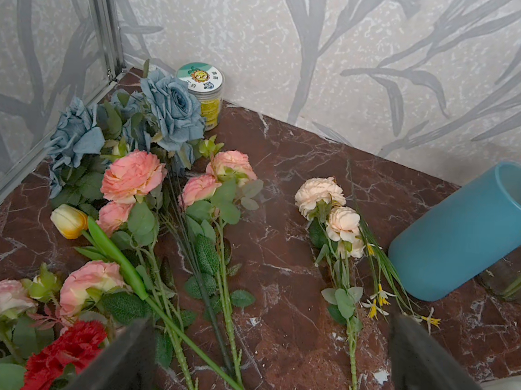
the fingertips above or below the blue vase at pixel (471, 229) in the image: Below.
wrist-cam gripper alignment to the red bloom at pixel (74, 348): Left: 17.1 cm, down: 17.2 cm.
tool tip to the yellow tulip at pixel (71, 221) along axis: 24.7 cm.
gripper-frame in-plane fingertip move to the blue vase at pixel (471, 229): Right: 23.3 cm, down: 14.3 cm.
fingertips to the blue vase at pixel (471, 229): 35.3 cm.
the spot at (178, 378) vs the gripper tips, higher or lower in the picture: Lower.
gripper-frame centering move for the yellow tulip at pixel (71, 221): Left: 24.7 cm, down: 15.1 cm.
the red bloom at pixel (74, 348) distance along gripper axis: 10.8 cm.
